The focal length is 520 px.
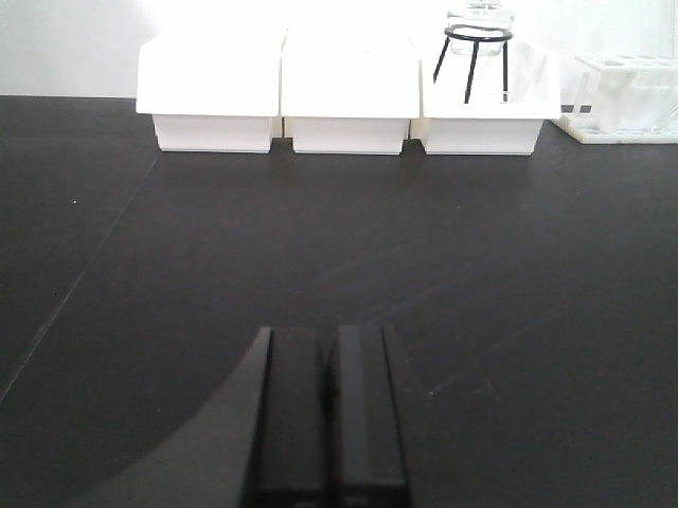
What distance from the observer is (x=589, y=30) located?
0.76 metres

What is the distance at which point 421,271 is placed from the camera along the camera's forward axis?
415 mm

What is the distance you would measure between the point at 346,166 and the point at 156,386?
1.150 ft

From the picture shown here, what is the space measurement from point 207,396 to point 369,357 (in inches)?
8.93

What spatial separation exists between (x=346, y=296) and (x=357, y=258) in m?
0.05

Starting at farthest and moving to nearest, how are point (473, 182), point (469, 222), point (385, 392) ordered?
point (473, 182)
point (469, 222)
point (385, 392)

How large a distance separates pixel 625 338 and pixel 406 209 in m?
0.22

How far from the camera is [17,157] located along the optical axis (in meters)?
0.58

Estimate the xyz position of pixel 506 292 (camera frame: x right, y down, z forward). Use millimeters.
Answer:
(137, 47, 394)

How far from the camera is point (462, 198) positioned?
0.53 m

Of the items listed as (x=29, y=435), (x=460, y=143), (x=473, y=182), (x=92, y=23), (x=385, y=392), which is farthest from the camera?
(x=92, y=23)

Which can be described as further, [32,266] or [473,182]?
[473,182]

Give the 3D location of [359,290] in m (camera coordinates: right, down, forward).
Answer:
(0.026, 0.045, 0.391)

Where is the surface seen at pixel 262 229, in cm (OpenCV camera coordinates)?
(-5.6, -0.2, 46.6)

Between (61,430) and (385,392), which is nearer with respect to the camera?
(385,392)

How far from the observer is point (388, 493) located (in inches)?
2.77

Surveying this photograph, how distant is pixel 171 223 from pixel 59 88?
45.0 centimetres

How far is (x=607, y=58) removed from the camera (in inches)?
25.89

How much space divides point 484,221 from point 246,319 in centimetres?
25.0

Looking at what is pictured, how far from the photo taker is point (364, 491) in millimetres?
71

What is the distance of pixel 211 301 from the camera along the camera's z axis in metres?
0.38

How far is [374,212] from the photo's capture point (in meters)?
0.50

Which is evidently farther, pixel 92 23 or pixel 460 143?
pixel 92 23
